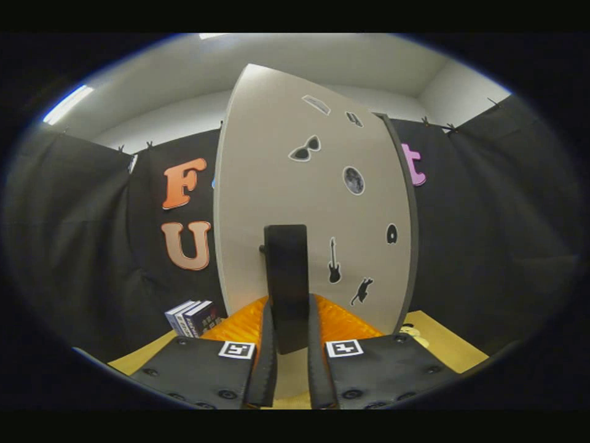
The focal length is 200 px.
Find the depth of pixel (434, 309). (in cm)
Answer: around 78.8cm
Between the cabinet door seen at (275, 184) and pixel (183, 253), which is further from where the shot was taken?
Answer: pixel (183, 253)
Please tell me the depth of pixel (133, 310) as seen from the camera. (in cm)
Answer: around 78.4cm
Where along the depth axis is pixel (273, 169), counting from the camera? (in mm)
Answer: around 182mm
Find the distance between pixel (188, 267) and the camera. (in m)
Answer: around 0.926m
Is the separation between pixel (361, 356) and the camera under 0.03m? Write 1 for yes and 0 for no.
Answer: 0
